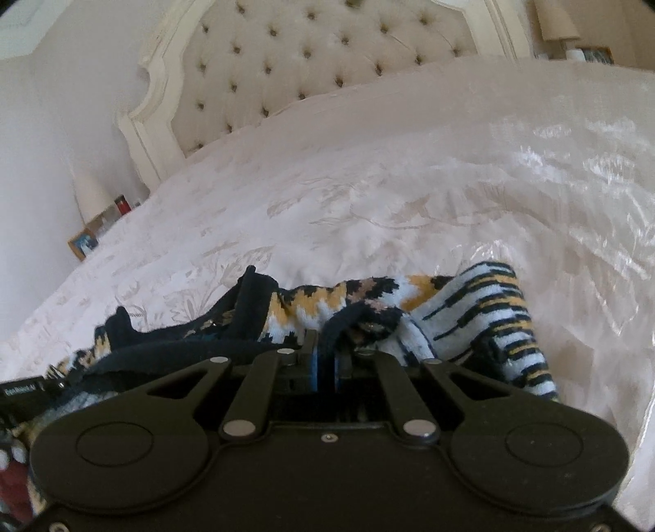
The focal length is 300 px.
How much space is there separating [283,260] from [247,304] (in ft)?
0.234

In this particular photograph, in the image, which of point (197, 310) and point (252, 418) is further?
point (197, 310)

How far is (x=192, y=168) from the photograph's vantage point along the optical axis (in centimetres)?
89.1

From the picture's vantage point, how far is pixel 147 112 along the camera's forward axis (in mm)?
1015

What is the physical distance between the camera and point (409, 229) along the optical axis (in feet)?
0.667

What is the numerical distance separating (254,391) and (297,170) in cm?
41.4

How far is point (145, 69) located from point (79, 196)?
70.9cm

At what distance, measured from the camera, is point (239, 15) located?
0.805 meters

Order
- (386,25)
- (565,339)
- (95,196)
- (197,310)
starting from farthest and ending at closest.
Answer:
(95,196) → (386,25) → (197,310) → (565,339)

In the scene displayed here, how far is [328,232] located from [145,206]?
2.810ft

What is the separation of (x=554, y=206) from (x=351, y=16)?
1.082 metres

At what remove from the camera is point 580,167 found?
16.9 cm

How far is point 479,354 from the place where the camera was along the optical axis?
10.0 centimetres

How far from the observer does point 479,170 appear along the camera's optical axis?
0.225 m

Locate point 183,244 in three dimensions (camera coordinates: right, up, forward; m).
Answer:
(-0.201, 0.035, 0.375)

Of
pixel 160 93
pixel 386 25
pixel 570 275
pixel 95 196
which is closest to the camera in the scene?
pixel 570 275

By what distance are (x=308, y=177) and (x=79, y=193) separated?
146.5 centimetres

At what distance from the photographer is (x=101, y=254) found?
2.130 feet

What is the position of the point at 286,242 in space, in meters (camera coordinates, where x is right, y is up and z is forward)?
(-0.040, 0.025, 0.259)

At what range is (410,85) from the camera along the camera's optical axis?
634 mm

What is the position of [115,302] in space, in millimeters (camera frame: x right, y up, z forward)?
(-274, -40, 312)

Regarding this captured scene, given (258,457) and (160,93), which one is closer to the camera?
(258,457)

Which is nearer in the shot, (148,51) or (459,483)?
(459,483)
